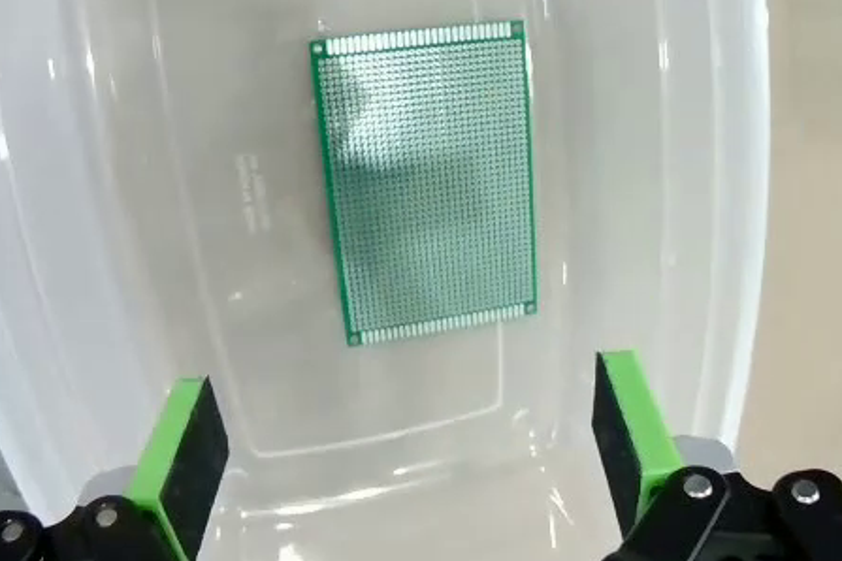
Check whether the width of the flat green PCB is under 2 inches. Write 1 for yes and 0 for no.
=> 0
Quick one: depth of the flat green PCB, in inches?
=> 10.1
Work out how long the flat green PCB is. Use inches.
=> 4.7
